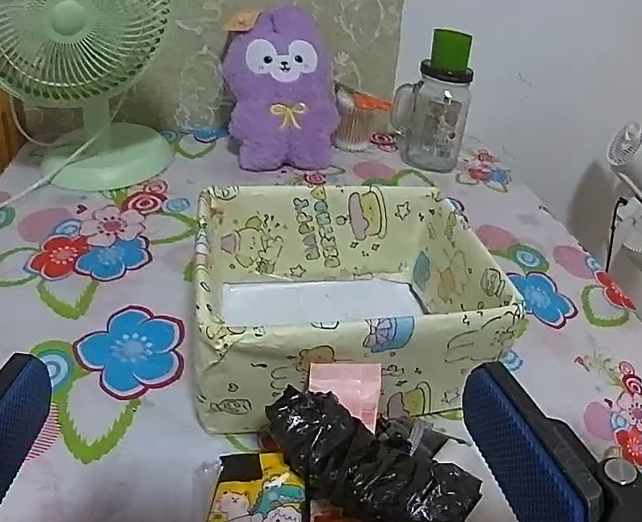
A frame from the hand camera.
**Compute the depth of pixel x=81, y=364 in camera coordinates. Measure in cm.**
32.6

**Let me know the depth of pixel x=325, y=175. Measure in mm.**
610

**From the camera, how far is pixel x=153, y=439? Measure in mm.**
289

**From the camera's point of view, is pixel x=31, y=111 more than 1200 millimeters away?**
no

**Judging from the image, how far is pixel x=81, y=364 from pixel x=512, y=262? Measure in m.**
0.416

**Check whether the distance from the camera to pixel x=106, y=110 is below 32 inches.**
yes

